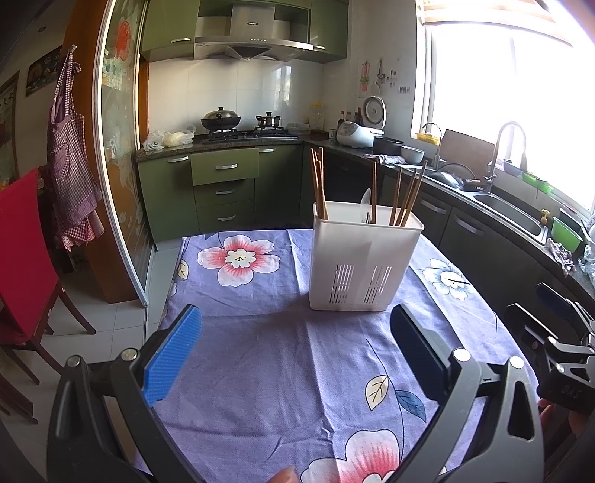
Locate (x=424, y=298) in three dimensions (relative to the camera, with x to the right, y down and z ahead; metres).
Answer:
(0.239, 0.101, 0.368)

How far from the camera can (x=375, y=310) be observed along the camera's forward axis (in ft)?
1.13

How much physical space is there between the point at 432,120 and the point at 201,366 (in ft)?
6.02

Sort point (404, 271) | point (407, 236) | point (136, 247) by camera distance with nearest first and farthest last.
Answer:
point (407, 236)
point (404, 271)
point (136, 247)

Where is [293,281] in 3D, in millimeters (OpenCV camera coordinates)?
(-3, 67, 400)

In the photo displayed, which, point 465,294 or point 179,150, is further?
point 179,150

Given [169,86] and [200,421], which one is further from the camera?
[169,86]

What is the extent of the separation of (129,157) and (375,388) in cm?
167.3

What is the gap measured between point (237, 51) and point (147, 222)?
1.57 meters

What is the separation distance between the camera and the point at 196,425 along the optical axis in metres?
0.17

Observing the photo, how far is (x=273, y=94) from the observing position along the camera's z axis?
1858 millimetres

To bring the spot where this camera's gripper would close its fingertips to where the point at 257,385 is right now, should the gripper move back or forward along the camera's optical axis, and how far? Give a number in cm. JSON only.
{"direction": "forward", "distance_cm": 10.2}

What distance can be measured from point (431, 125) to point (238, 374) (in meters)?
1.78

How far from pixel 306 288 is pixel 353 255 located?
0.13 m

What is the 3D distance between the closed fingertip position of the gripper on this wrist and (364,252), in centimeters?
17.3

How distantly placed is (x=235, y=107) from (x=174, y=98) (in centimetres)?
58.6

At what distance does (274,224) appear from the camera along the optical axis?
6.487 feet

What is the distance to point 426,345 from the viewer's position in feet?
0.23

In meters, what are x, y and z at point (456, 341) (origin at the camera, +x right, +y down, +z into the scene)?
(0.262, 0.159, 0.278)

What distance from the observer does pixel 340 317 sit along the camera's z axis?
33.4 cm

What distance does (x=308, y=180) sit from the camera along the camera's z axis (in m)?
1.74

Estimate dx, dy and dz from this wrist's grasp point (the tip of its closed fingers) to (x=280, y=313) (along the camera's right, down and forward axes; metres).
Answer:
(-0.022, 0.072, 0.206)

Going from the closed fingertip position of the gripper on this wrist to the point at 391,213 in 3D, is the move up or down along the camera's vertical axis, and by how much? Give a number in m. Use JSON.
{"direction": "up", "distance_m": 0.079}

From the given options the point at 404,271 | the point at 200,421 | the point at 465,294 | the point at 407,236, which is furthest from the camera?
the point at 465,294

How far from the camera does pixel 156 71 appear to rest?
128.2 centimetres

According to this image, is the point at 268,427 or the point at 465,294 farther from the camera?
the point at 465,294

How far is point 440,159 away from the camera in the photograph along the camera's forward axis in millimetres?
1103
